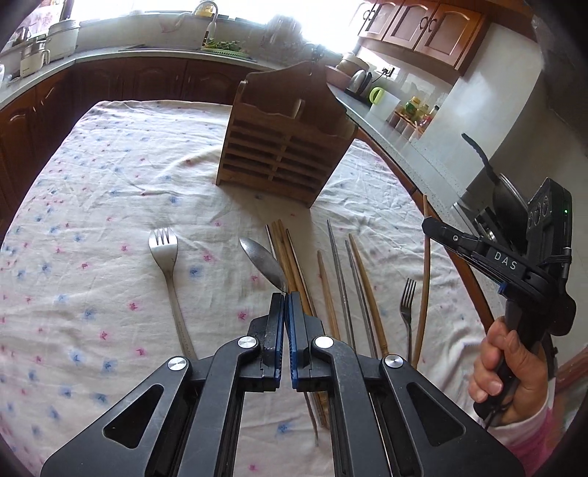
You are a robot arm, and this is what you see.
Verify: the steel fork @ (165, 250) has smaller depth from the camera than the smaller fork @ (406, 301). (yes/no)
yes

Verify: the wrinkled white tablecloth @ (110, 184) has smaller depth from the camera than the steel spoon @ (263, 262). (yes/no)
no

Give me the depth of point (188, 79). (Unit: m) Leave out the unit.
0.896

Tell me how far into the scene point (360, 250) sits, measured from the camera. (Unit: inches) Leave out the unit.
12.4

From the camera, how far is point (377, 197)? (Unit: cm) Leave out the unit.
44.8

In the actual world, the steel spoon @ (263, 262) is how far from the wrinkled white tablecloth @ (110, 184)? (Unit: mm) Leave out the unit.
235

